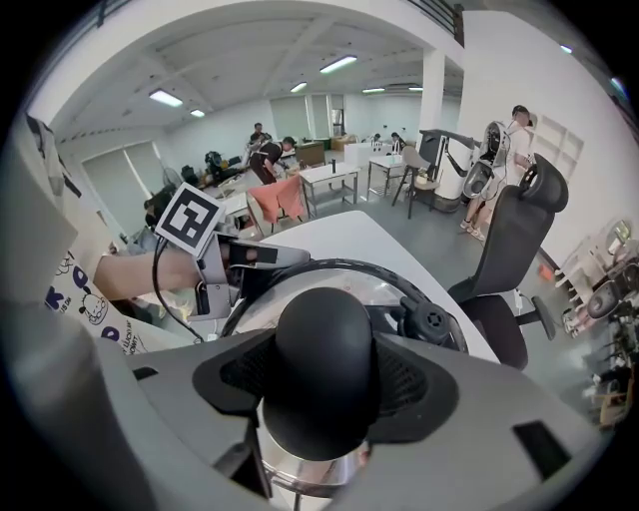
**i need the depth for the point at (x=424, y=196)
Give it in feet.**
Its depth is about 6.3 ft.

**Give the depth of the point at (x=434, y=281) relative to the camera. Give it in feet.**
I'd say 1.2 ft.

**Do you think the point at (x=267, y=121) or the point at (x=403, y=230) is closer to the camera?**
The point at (x=403, y=230), I think.

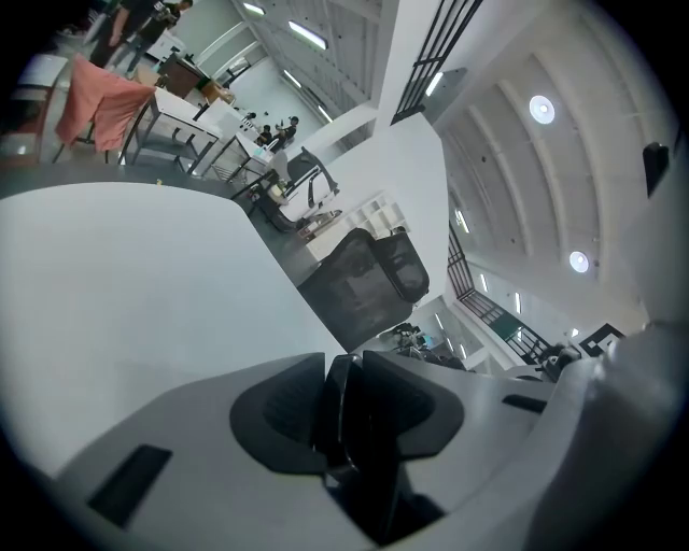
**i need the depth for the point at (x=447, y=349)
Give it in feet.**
Its depth is about 19.7 ft.

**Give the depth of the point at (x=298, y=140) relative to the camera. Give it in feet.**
I'd say 16.4 ft.

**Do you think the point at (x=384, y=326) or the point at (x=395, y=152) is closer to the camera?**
The point at (x=384, y=326), I think.

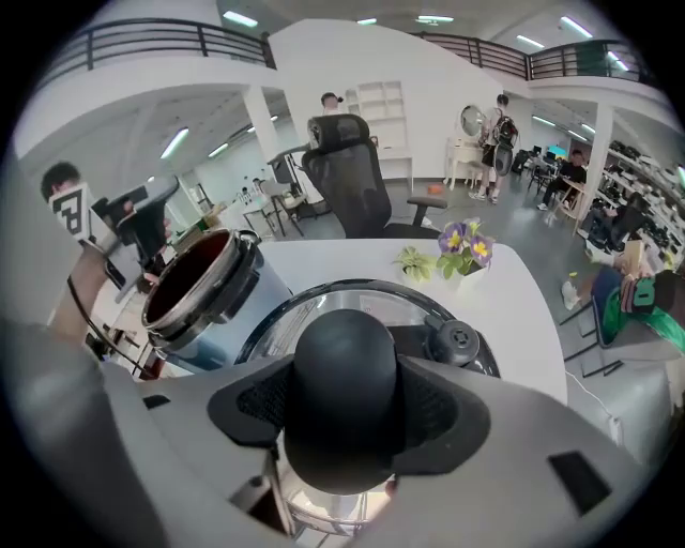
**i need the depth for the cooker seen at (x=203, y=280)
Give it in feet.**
Its depth is about 0.5 ft.

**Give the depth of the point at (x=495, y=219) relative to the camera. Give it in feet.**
I'd say 5.7 ft.

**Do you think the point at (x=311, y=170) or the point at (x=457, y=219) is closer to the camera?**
The point at (x=311, y=170), I think.

